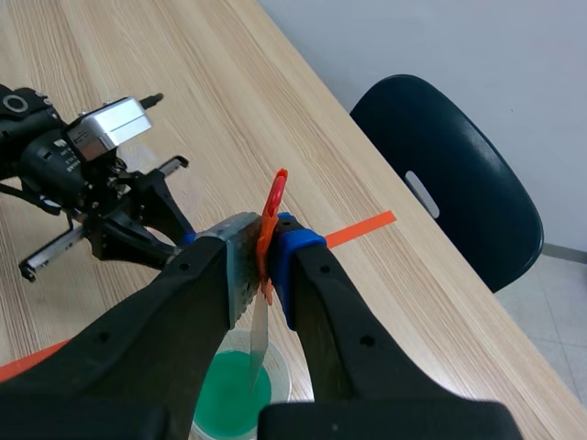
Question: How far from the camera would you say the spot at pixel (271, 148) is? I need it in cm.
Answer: Estimated at 57.4 centimeters.

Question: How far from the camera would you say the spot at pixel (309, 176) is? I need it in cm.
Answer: Around 56.2 centimeters.

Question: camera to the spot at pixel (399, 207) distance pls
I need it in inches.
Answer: It's 22.5 inches away.

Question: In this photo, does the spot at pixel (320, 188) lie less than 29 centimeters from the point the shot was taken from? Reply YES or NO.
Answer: NO

